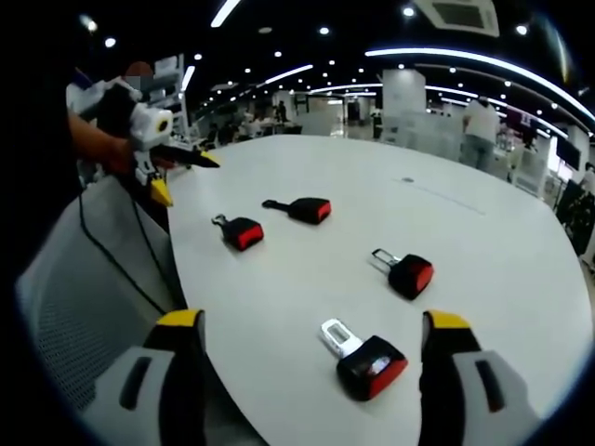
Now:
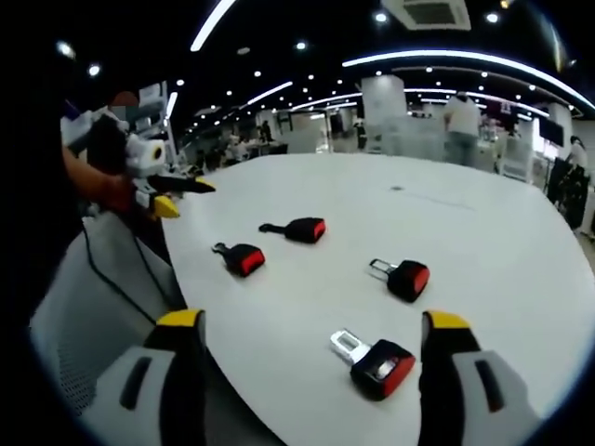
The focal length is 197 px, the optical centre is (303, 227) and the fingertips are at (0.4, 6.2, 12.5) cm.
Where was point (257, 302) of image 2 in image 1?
[251, 280]
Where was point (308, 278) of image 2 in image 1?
[306, 260]
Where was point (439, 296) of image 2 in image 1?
[441, 296]
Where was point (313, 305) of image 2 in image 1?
[308, 289]
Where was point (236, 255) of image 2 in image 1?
[235, 229]
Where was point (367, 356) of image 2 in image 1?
[357, 352]
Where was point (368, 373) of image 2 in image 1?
[355, 371]
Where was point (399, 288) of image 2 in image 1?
[400, 284]
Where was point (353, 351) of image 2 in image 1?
[343, 344]
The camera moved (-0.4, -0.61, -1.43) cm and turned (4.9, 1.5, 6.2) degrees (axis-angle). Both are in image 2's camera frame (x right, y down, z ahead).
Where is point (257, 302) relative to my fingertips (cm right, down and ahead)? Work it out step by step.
Match in image 1: (251, 280)
Lens distortion: small
Corrected for the turn = (251, 280) rotated by (-4.9, -1.5, -6.2) degrees = (251, 305)
Disparity in x = 251 - 257 = -6 px, too small to triangulate
Depth by eye ≈ 25.4 cm
Right of the camera ≈ -6.2 cm
Down from the camera ≈ 10.3 cm
Offset = (right, down, depth) - fingertips = (-6.2, 10.3, 25.4) - (0.4, 6.2, 12.5) = (-6.6, 4.1, 12.9) cm
If I closed now, would that point be between the fingertips? no
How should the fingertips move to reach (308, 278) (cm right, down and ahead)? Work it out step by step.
Match in image 1: (306, 260)
Lens distortion: small
Corrected for the turn = (306, 260) rotated by (-4.9, -1.5, -6.2) degrees = (305, 277)
Disparity in x = 305 - 308 = -3 px, too small to triangulate
Depth by eye ≈ 28.4 cm
Right of the camera = (x - centre x) × depth / focal length = (308 - 303) × 28.4 / 197 = 0.7 cm
Down from the camera = (y - centre y) × depth / focal length = (278 - 227) × 28.4 / 197 = 7.4 cm
Offset = (right, down, depth) - fingertips = (0.7, 7.4, 28.4) - (0.4, 6.2, 12.5) = (0.3, 1.2, 15.9) cm
If I closed now, would that point be between the fingertips? no
